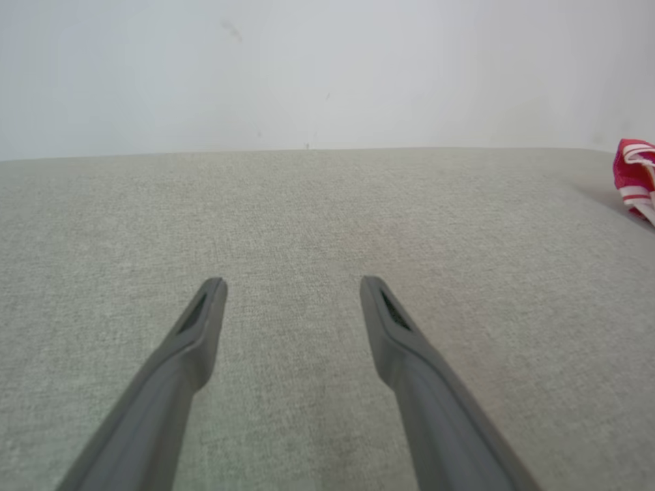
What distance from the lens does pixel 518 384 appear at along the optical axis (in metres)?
0.144

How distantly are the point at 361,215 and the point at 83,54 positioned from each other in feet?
1.513

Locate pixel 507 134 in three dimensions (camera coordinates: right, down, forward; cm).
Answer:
(38.0, -23.7, 75.5)

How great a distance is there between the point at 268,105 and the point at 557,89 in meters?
0.602

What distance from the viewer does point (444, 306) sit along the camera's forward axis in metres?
0.170

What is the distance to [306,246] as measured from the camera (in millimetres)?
189

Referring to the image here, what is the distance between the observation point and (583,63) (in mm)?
702

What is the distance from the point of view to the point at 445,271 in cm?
19.0

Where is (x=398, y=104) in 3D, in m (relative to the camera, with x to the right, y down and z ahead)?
(0.127, -0.255, 0.620)

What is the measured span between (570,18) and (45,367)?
0.884 m

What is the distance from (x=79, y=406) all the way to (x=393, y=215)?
193mm

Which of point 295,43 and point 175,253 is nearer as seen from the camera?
point 175,253

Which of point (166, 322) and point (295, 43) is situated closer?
point (166, 322)

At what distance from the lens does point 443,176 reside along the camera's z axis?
29.7cm

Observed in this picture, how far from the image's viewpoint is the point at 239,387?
121 millimetres

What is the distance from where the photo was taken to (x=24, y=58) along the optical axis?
1.244 ft

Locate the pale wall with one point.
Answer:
[258, 67]

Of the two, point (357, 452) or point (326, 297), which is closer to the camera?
point (357, 452)
